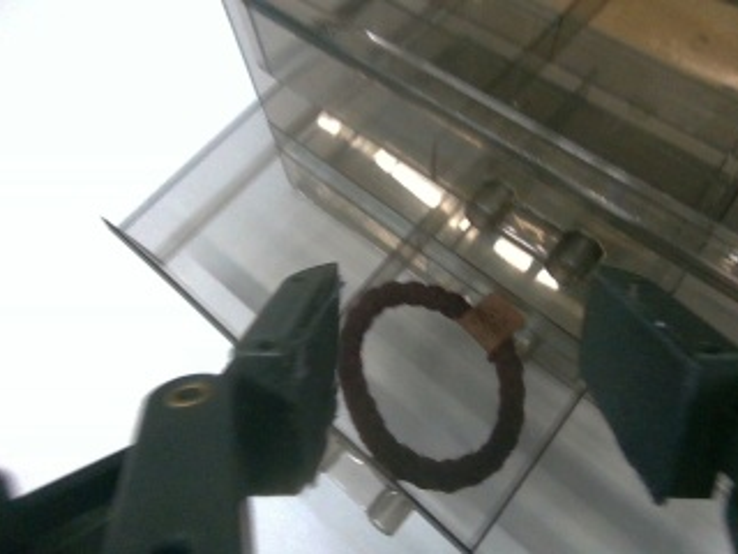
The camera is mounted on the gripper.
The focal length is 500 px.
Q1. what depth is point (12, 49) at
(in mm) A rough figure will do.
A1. 304

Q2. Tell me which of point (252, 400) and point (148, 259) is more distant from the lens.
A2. point (148, 259)

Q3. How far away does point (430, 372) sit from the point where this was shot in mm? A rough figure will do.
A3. 199

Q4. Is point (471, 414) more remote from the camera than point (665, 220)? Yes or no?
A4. yes

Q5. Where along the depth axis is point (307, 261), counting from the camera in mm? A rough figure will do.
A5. 226

